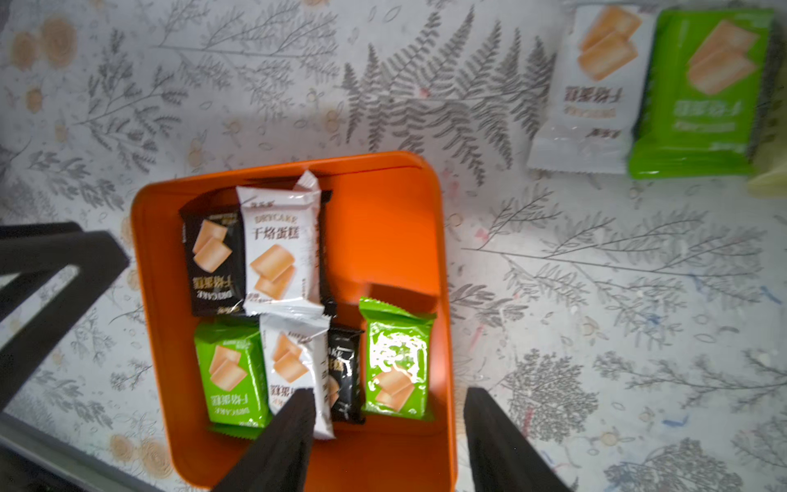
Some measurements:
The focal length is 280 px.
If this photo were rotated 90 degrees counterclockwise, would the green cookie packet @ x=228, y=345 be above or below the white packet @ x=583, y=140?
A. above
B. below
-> B
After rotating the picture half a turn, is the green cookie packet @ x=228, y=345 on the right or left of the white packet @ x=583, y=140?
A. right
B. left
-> A
